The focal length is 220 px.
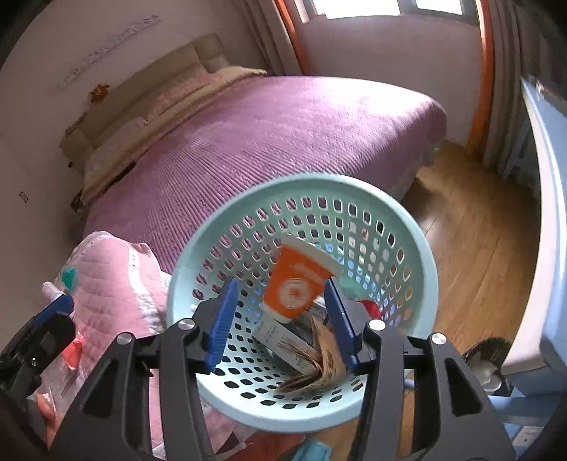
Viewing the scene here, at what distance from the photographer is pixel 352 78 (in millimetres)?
1402

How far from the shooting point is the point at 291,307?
281 mm

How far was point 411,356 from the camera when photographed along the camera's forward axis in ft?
0.204

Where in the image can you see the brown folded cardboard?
(320, 365)

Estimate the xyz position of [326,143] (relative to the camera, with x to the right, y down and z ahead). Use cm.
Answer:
(12.5, -25.2, 58.9)

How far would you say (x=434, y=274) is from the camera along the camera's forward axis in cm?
14.4

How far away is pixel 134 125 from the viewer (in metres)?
1.235

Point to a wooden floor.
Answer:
(478, 255)

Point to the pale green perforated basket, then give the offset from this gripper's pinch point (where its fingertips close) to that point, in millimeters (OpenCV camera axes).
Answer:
(421,248), offset (117, -21, 30)

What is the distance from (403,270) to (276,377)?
0.207 meters

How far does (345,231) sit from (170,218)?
52.5 cm

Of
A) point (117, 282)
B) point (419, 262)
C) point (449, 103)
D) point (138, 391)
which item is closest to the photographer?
point (138, 391)

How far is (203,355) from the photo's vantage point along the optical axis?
0.064 m

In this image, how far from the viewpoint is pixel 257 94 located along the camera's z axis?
1119mm

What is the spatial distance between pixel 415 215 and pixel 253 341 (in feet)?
3.034

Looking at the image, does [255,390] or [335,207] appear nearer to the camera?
[255,390]

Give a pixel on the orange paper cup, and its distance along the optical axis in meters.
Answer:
(296, 284), 0.282 meters

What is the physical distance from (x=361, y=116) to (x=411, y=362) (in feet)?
2.477

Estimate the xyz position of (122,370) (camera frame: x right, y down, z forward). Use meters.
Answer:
(-0.053, 0.046, 0.045)

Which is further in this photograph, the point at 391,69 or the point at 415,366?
the point at 391,69

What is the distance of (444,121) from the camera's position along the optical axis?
715 millimetres
